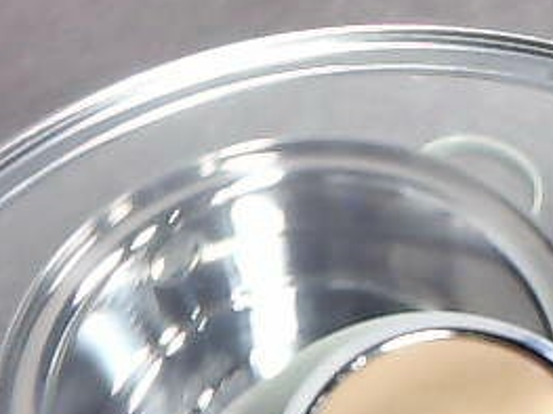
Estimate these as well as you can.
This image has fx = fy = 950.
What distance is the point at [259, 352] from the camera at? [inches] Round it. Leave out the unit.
8

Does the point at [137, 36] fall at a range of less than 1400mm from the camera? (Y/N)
Y

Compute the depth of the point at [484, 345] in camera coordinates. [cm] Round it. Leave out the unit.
11

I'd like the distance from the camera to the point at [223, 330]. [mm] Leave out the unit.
195

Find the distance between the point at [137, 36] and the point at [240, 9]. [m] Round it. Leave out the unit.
0.08

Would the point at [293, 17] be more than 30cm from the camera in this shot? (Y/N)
Y

